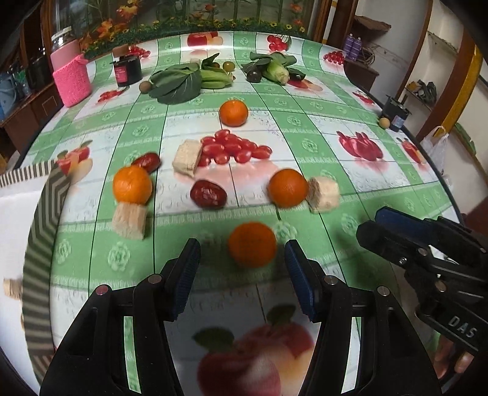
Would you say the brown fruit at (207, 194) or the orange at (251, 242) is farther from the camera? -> The brown fruit
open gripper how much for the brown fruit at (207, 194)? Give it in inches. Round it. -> 1 inch
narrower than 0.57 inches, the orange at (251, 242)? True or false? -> False
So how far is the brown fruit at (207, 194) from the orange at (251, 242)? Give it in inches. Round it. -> 2 inches
